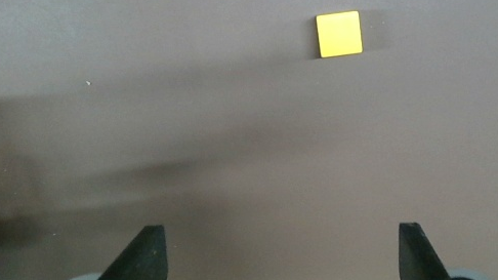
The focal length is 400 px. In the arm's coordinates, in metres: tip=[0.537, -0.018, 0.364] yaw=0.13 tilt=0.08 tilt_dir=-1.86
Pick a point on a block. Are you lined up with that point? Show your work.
Block: at (340, 35)
Where the gripper would land: (307, 78)
Gap right in the image ≈ 0.043 m
Gap up in the image ≈ 0.059 m
Image right, in the arm's axes = (cos(yaw), sin(yaw)) = (cos(0.13), sin(0.13)) = (0.992, 0.130)
Image up, in the arm's axes = (-sin(yaw), cos(yaw)) = (-0.130, 0.992)
Move = gap right × image right + gap up × image up = 0.043 × (0.992, 0.130) + 0.059 × (-0.130, 0.992) = (0.035, 0.064) m
Target = tip + move = (0.537, -0.018) + (0.035, 0.064) = (0.572, 0.046) m
Distance to move = √(0.035² + 0.064²) = 0.073 m
Lined up (within 0.02 m)? 0.073 ≥ 0.02, so no
